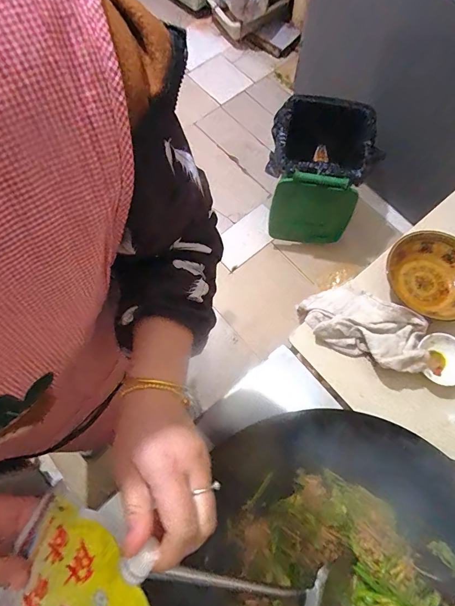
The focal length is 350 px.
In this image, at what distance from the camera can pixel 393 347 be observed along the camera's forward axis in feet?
2.228

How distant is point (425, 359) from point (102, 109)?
2.279ft

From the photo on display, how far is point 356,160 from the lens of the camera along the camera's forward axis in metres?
1.258

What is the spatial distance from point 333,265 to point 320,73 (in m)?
0.817

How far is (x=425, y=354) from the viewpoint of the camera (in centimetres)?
67.5

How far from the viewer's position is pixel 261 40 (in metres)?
1.641

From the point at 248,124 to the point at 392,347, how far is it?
4.516ft

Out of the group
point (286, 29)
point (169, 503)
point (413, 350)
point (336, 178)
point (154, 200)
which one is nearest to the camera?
point (169, 503)

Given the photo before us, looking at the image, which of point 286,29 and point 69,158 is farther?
point 286,29

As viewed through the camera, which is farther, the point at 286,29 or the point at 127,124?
the point at 286,29

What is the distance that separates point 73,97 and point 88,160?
3.0cm

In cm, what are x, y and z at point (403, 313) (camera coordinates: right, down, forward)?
(35.5, 2.0, 70.8)

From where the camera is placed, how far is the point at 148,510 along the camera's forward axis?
0.244 metres

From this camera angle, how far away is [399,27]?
1.095m

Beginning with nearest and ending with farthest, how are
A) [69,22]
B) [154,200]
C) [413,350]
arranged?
[69,22] → [154,200] → [413,350]

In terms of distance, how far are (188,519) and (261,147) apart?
1.672 metres

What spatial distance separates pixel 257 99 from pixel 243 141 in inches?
7.99

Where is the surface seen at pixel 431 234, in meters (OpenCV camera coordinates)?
(0.447, -0.150, 0.771)

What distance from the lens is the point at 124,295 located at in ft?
1.240

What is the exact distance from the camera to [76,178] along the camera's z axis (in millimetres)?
191

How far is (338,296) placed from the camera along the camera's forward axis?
0.771m

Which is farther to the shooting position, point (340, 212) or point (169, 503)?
point (340, 212)

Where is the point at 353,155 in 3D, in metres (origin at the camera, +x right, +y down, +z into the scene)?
(0.449, -0.526, 1.255)
